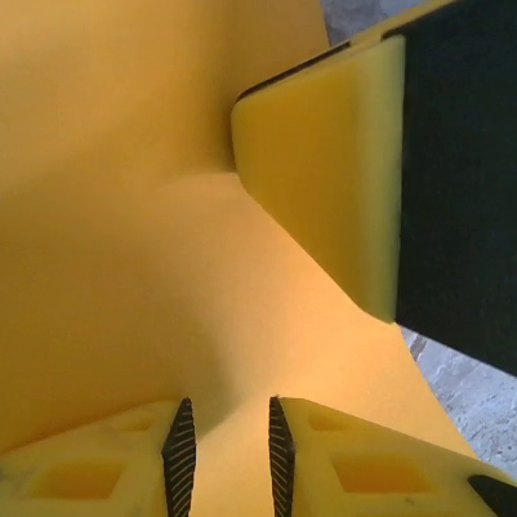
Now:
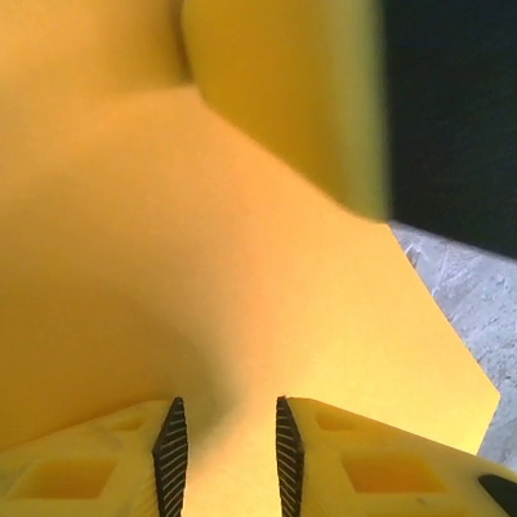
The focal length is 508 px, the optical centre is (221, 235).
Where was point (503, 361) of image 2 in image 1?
[496, 436]
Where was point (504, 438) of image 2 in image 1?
hidden
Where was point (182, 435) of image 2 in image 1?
on the gripper
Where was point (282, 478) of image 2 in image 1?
on the gripper
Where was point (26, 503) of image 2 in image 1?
on the gripper
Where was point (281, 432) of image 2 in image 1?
on the gripper
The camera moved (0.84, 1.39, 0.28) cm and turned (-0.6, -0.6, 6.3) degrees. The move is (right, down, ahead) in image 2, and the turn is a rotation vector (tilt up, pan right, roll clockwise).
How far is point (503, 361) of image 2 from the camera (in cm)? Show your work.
In image 1: (496, 436)
Lens distortion: small
Without the rotation = (496, 436) rotated by (0.6, 0.6, -6.3) degrees = (522, 399)
Shift in y = 399 - 361 = 38 px
Pixels from centre = 399 - 235 = 164 px
Depth = (focal length × move down - pixels from centre × move ahead) / shift = (508 × 1.39 - 164 × 0.28) / 38 = (706.12 - 45.92) / 38 = 660.2 / 38 = 17.4 cm
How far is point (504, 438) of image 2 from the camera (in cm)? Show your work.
In image 1: hidden, so can't triangulate
Depth by eye ≈ 17.1 cm
